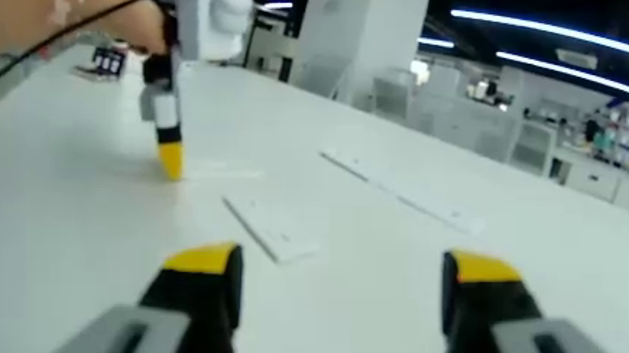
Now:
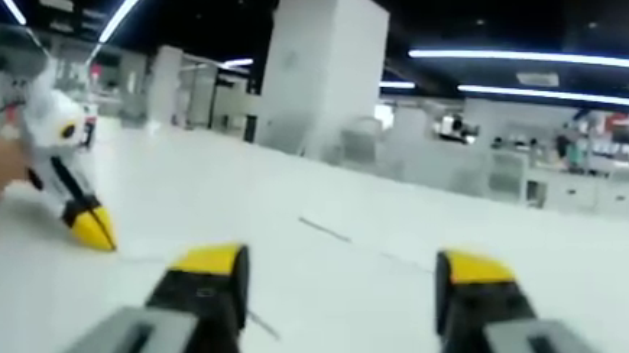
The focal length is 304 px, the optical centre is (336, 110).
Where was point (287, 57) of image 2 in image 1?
[327, 3]
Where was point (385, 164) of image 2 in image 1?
[415, 117]
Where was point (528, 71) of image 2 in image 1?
[568, 48]
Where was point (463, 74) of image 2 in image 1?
[503, 41]
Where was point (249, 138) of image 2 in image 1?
[284, 78]
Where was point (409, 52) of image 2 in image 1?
[452, 11]
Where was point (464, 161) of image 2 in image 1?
[494, 126]
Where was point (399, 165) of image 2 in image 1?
[429, 120]
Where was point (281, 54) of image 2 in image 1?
[321, 0]
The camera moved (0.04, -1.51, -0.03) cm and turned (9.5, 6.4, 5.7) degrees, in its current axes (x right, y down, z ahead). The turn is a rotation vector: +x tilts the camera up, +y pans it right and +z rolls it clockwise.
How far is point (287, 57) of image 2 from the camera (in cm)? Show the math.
Match in image 1: (327, 3)
Lens distortion: small
Corrected for the turn = (327, 3) rotated by (-9.5, -6.4, -5.7) degrees = (286, 59)
Parallax in y = 59 − 57 = 2 px, too small to triangulate
Depth ≈ 357.5 cm
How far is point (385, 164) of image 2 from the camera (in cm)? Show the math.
Match in image 1: (415, 117)
Lens distortion: small
Corrected for the turn = (415, 117) rotated by (-9.5, -6.4, -5.7) degrees = (383, 161)
Parallax in y = 161 − 164 = -3 px, too small to triangulate
Depth ≈ 124.3 cm
